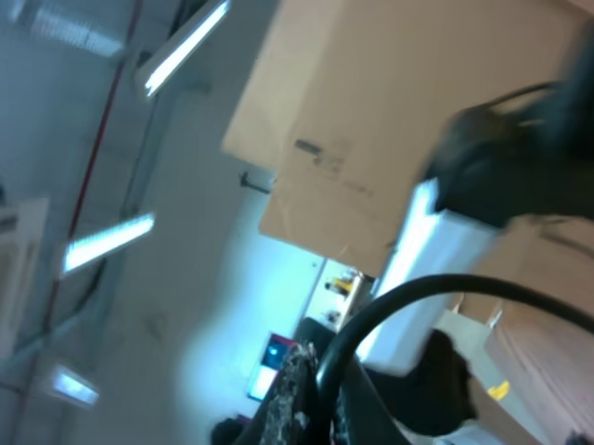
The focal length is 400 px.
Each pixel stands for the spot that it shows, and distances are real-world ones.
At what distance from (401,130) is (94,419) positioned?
5669 millimetres

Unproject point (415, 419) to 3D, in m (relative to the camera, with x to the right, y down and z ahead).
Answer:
(0.114, 0.189, 0.375)

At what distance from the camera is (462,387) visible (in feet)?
1.330

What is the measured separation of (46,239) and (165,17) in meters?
2.412

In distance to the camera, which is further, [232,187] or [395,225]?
[232,187]

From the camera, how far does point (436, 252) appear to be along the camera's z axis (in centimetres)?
28.9

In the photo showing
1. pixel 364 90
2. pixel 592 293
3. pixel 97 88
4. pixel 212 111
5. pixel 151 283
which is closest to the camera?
pixel 592 293

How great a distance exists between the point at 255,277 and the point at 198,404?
5.647ft

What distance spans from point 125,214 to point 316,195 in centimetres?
407.0

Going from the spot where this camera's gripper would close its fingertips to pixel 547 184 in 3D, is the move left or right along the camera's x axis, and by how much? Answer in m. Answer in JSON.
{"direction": "right", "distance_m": 0.153}

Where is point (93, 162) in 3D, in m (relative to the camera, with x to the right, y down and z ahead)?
(-1.920, -0.573, 3.983)

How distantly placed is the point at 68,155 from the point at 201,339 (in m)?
2.387

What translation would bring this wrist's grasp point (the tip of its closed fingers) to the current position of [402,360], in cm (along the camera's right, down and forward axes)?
(9.1, 9.4, 27.2)

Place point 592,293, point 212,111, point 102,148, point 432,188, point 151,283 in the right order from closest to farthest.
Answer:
1. point 432,188
2. point 592,293
3. point 102,148
4. point 212,111
5. point 151,283

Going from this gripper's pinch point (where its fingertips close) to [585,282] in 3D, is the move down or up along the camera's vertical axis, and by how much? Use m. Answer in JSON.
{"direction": "down", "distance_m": 0.087}

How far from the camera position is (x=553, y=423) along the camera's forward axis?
68.8 centimetres

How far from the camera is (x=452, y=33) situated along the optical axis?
89.0 centimetres

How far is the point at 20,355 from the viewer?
408.2cm

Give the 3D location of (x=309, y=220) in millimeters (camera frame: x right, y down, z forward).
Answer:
(37, -5, 1062)

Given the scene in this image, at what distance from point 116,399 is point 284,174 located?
5.085 metres

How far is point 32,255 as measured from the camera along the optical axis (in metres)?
3.325

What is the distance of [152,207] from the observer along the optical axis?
467.9cm

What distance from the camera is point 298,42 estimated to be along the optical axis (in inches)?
40.44

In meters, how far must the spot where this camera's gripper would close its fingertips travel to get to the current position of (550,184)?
0.223

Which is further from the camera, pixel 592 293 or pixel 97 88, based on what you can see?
pixel 97 88

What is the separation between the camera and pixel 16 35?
286.2cm

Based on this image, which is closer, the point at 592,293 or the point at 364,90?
the point at 592,293
